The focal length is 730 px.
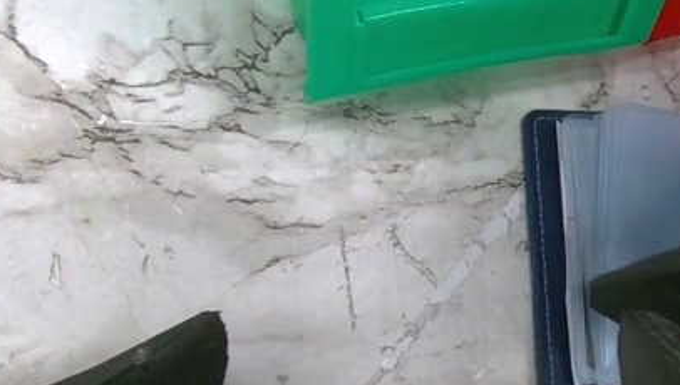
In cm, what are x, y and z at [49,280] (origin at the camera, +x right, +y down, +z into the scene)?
(-7.9, 2.5, 21.3)

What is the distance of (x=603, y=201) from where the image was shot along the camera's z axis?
257 mm

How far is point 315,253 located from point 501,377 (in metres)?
0.08

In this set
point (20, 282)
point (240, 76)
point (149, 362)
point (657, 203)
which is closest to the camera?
point (149, 362)

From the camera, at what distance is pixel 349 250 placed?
23.6 centimetres

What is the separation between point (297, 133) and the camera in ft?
0.77

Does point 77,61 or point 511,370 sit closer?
point 77,61

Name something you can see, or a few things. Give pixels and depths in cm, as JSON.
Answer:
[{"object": "holder", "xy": [568, 246], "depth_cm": 25.1}]

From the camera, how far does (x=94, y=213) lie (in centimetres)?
21.8

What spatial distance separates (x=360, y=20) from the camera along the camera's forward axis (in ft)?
0.64

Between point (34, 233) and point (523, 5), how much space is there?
0.499ft

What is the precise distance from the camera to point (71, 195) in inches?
8.53

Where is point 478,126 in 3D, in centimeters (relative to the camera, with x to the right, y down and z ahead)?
(4.9, -2.3, 25.2)

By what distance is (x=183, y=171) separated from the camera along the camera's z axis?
225mm

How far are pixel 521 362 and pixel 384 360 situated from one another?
51mm

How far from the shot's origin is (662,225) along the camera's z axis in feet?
0.86

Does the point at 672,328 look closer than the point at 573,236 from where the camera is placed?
Yes

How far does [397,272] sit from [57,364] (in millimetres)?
102
